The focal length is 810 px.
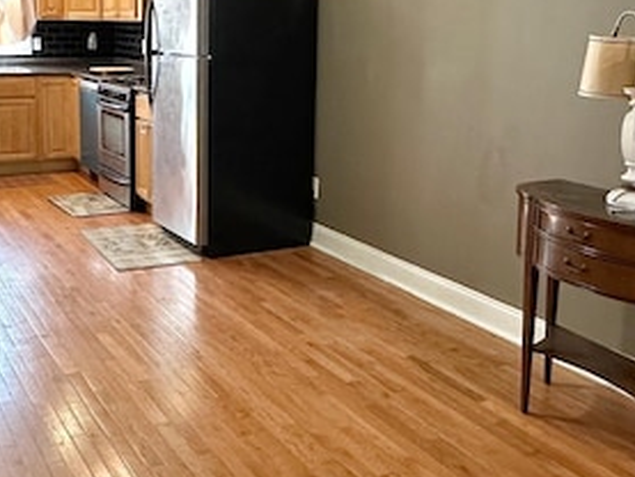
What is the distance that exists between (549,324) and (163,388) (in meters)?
1.43

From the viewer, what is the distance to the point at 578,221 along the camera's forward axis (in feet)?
8.74

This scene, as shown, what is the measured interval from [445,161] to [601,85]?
1320mm

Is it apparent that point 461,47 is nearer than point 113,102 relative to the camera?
Yes

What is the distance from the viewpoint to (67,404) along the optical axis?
292 cm

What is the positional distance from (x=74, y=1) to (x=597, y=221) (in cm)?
584

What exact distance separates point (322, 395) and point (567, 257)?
3.33ft

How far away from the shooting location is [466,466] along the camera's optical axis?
271 centimetres

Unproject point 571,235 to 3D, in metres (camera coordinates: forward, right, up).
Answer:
(2.69, 0.80, 0.02)

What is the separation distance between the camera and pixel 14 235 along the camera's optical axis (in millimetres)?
5050

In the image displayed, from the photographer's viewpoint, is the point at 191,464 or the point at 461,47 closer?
the point at 191,464

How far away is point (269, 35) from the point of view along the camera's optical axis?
4.60 meters

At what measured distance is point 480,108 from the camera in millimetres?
3715

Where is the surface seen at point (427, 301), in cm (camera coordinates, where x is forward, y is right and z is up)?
(415, 53, -29)

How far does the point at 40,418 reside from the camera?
2.82m

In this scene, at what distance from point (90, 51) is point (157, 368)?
5.09 metres

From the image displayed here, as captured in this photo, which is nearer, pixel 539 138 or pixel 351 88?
pixel 539 138

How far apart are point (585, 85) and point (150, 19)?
3124mm

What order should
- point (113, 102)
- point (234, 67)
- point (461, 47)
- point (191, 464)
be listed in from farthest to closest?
point (113, 102) → point (234, 67) → point (461, 47) → point (191, 464)

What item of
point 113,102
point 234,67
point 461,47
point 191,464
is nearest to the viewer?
point 191,464

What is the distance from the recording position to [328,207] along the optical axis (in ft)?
16.1

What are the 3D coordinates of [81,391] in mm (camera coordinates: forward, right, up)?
(3031, -876, -553)

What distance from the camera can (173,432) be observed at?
2.79 m
